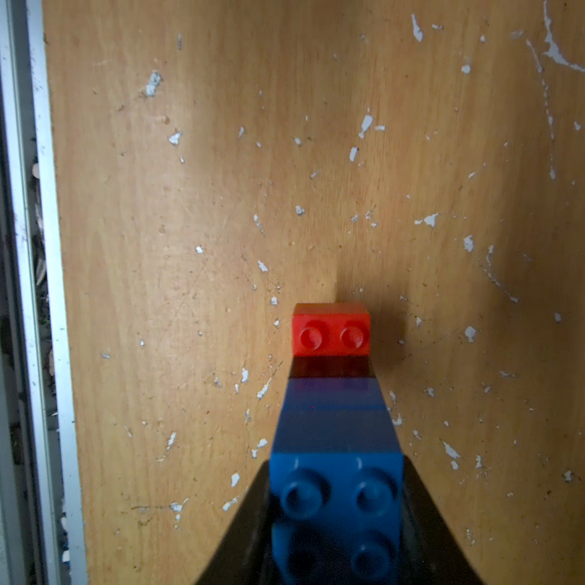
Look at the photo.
Give a pixel on the red brick, and its distance along the optical axis in inches.
Answer:
331,329, 4.8 inches
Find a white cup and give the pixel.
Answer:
I can't tell, because I don't see any white cup.
